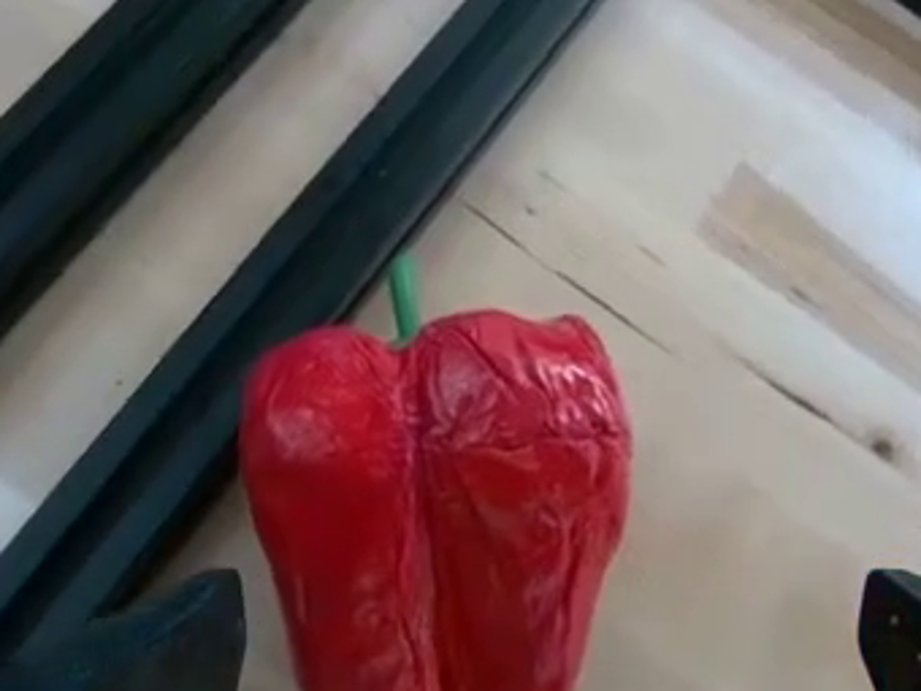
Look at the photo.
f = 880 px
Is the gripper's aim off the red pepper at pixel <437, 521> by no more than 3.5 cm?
yes

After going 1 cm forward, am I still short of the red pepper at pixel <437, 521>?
yes

